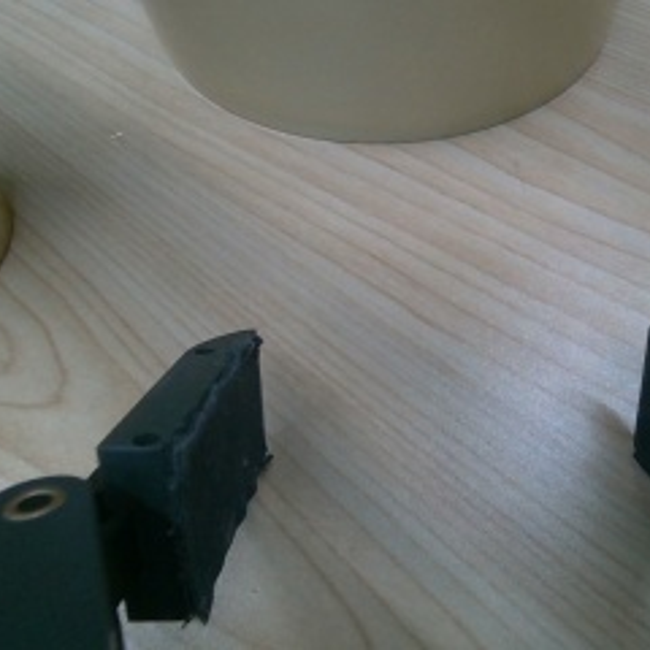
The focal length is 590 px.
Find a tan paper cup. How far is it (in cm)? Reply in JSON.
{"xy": [364, 71], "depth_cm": 12.6}
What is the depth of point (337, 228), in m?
0.13
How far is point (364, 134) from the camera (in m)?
0.14
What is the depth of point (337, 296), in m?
0.12
